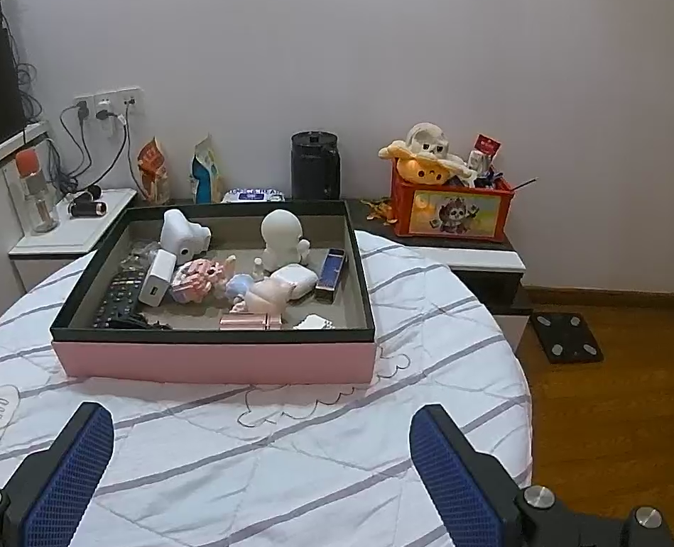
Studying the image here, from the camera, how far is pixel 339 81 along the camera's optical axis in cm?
119.1

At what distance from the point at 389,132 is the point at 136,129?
787mm

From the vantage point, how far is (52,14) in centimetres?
98.1

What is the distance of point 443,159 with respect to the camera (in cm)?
106.5

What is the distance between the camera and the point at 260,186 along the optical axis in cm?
136.3

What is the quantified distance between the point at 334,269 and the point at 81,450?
40.2 cm

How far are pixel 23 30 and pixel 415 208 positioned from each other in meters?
1.358

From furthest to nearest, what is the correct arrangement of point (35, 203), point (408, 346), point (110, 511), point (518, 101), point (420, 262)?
point (518, 101) > point (35, 203) > point (420, 262) > point (408, 346) > point (110, 511)

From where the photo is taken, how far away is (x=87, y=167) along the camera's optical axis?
1.278m

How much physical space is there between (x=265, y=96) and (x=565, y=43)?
97.0 centimetres

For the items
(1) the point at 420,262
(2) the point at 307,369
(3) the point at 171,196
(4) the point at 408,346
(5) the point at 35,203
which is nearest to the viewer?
(2) the point at 307,369

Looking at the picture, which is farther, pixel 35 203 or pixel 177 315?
pixel 35 203

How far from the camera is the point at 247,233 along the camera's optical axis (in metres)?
0.530

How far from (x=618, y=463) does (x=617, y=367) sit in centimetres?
43.1

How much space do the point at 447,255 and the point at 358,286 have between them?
2.550ft

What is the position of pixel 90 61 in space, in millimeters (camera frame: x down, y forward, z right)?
(-683, 1093, -732)

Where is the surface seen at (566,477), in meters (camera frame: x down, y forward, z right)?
(0.545, 1.015, 0.670)

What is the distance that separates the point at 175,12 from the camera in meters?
1.043

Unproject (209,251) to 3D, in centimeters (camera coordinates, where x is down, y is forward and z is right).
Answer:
(-2.8, 52.1, -15.6)

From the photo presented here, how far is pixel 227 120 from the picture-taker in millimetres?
1241

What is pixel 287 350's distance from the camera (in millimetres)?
341

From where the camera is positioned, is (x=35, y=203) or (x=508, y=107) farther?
(x=508, y=107)

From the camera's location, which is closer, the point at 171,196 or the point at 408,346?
the point at 408,346
